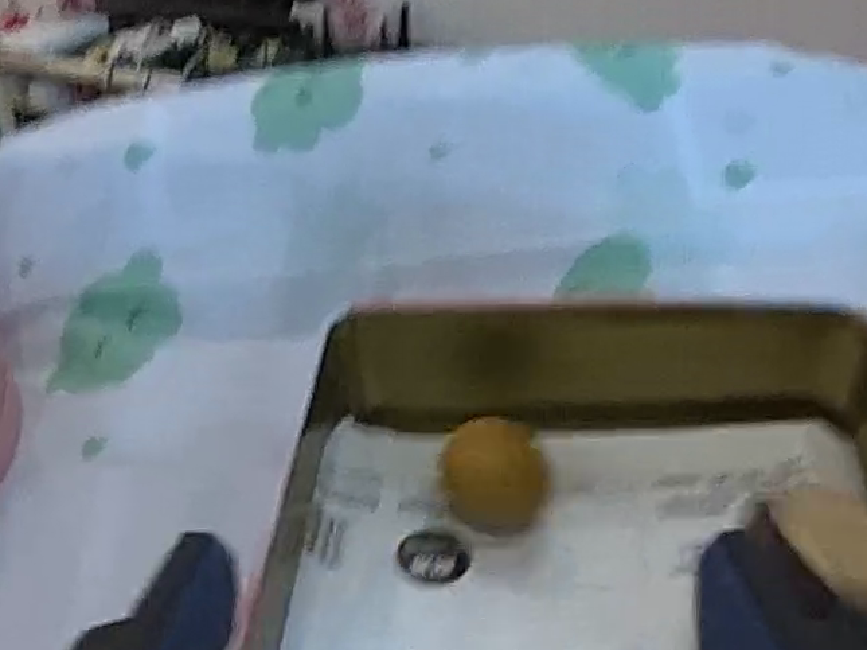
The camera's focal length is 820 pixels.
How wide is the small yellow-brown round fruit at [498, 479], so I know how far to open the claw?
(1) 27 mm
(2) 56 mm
1
